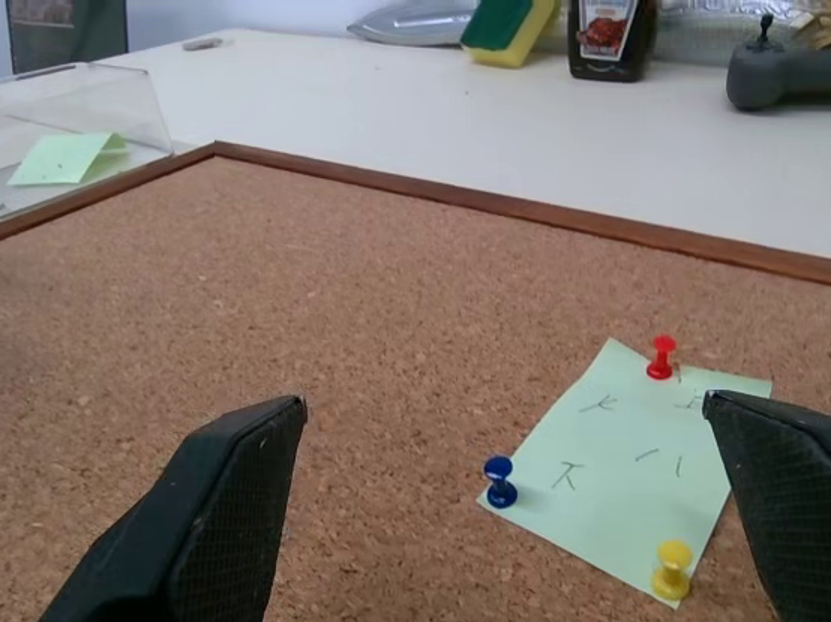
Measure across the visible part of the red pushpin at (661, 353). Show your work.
True size ≈ 1.5 cm
Edges: (658, 380), (664, 334)
Size in the image = √((664 - 658)² + (380 - 334)²) = 46 px
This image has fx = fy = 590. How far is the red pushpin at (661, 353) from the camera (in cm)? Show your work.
Depth = focal length × true size / size in the image = 590 × 1.5 / 46 = 19.2 cm
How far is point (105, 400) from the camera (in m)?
0.190
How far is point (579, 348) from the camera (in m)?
0.196
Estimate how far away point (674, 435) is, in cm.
16.2
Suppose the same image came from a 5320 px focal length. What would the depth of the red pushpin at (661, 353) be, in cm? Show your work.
Depth = focal length × true size / size in the image = 5320 × 1.5 / 46 = 173.5 cm
